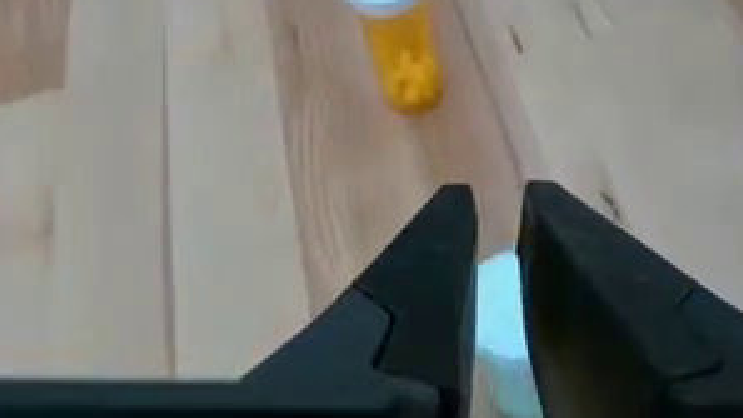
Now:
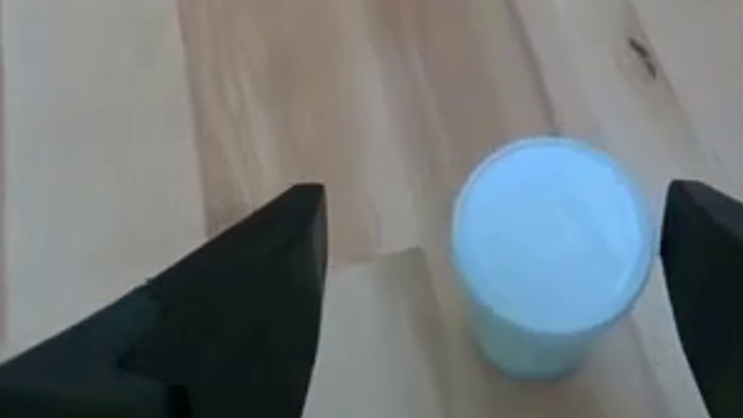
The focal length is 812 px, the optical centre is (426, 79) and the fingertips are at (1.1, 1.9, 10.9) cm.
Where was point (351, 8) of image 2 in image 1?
[408, 174]
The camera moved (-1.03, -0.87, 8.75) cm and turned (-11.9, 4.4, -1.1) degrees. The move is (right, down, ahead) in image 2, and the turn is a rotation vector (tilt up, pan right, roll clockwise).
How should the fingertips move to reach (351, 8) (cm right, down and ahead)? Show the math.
Same point in image 1: (408, 174)
Lens distortion: small
Corrected for the turn = (408, 174) rotated by (11.9, -4.4, 1.1) degrees = (345, 4)
Shift in x = 345 - 351 = -6 px, too small to triangulate
Depth ≈ 19.4 cm
Right of the camera = (x - centre x) · depth / focal length = (351 - 426) · 19.4 / 812 = -1.8 cm
Down from the camera = (y - centre y) · depth / focal length = (8 - 79) · 19.4 / 812 = -1.7 cm
Offset = (right, down, depth) - fingertips = (-1.8, -1.7, 19.4) - (1.1, 1.9, 10.9) = (-2.9, -3.6, 8.5) cm
Between the fingers? no
